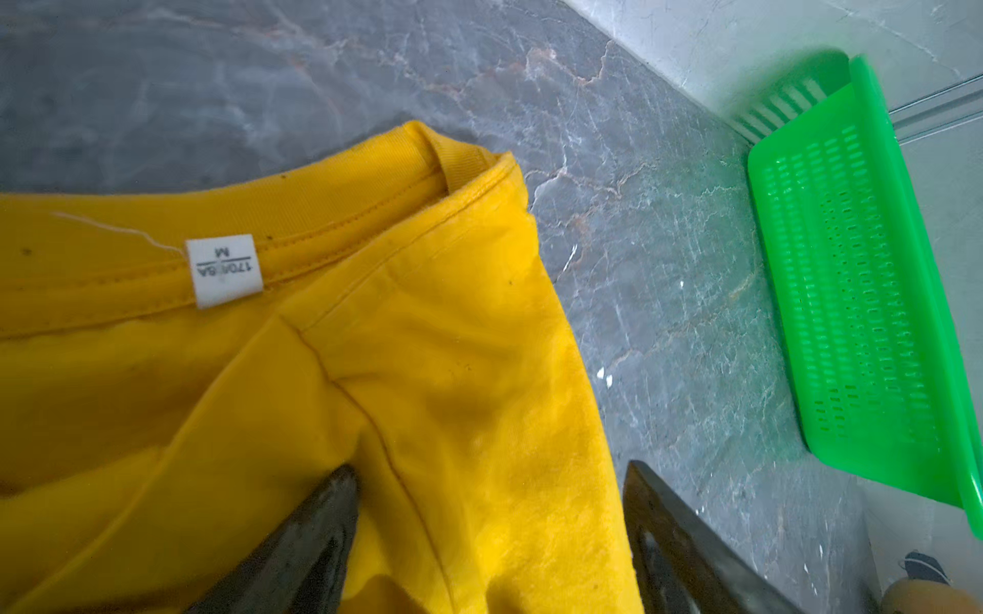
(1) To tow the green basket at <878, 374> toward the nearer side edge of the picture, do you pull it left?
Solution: no
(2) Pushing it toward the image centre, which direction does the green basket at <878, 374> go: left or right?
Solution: left
